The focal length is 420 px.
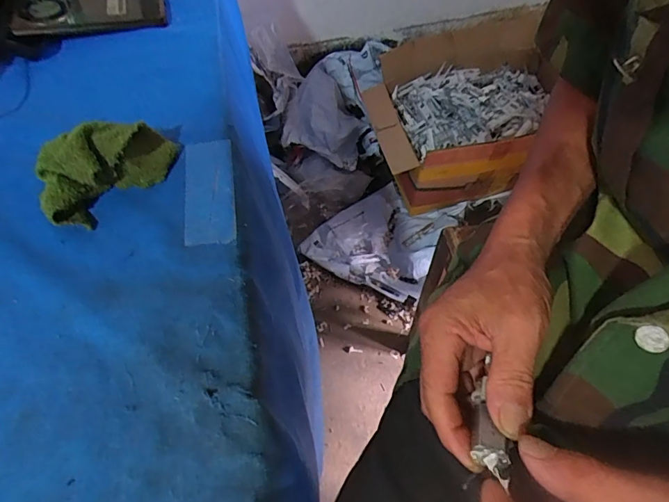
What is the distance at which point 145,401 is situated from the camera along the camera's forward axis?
27.2 cm

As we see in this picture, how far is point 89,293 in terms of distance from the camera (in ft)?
1.03

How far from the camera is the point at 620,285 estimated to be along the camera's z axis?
0.896ft

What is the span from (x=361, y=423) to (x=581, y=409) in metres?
0.67

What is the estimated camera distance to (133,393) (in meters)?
0.28

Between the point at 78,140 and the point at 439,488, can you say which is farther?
the point at 78,140

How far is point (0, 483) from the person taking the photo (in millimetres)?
253

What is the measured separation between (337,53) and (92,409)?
95.1 cm

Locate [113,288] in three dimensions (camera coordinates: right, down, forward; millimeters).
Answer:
(-166, 28, 317)

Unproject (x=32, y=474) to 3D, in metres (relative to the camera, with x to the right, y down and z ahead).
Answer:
(-0.183, 0.135, 0.255)

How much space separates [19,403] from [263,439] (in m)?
0.16

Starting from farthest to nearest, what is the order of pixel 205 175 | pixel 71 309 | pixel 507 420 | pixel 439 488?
pixel 205 175 > pixel 71 309 > pixel 439 488 > pixel 507 420

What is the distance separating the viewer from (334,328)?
95.6cm

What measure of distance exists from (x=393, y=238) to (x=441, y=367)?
80.0 cm

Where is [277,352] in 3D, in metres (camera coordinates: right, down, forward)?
(-0.046, 0.082, 0.340)

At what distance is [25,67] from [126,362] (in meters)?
0.38

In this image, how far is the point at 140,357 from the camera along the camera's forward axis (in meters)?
0.28

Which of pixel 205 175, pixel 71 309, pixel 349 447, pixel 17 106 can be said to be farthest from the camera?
pixel 349 447

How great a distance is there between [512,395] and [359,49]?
96.4 cm

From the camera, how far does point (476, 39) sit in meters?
1.05

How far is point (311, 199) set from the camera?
3.521ft

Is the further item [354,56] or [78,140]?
[354,56]

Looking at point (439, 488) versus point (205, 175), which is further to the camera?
point (205, 175)
